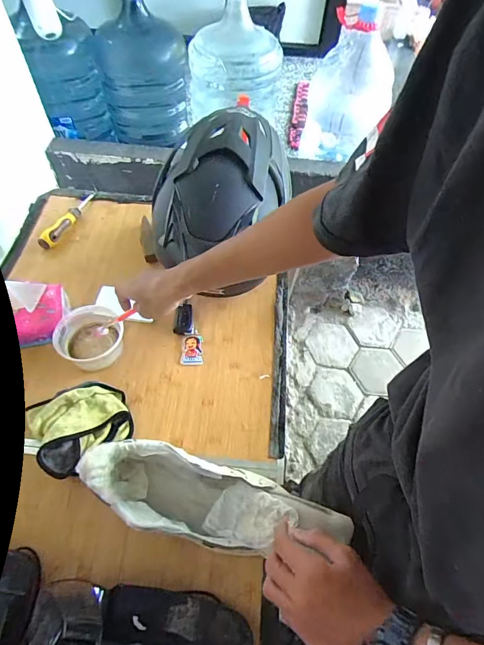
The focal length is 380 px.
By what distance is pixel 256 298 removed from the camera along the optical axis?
2.518ft

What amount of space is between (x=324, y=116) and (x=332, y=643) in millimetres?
1239

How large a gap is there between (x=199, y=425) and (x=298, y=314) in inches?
41.45

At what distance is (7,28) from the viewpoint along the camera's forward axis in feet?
3.243

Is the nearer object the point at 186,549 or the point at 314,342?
the point at 186,549

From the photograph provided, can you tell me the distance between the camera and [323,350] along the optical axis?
154.5cm

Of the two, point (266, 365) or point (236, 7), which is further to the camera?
point (236, 7)

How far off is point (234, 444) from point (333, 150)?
3.389 feet

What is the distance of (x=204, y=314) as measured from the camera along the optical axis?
0.760 meters

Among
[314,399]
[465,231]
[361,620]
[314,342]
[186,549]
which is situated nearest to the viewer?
[465,231]

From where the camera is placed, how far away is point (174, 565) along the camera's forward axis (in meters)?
0.545

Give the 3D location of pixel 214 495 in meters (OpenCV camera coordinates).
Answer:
(-0.041, 0.254, 0.558)

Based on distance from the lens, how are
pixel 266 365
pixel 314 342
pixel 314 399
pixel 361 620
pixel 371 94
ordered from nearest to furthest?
pixel 361 620 → pixel 266 365 → pixel 371 94 → pixel 314 399 → pixel 314 342

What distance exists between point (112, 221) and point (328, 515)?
737 millimetres

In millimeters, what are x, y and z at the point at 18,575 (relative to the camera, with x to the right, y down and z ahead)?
(-300, 340, 510)

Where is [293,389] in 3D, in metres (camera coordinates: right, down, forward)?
(0.194, 0.253, 1.428)

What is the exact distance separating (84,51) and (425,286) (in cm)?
123.6

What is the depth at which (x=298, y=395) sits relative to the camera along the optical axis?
1.417 metres

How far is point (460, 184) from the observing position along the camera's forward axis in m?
0.234

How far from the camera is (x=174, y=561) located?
548 millimetres

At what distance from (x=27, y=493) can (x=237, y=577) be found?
1.105 feet

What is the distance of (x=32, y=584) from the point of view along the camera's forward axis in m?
0.510

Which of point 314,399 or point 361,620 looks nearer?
point 361,620
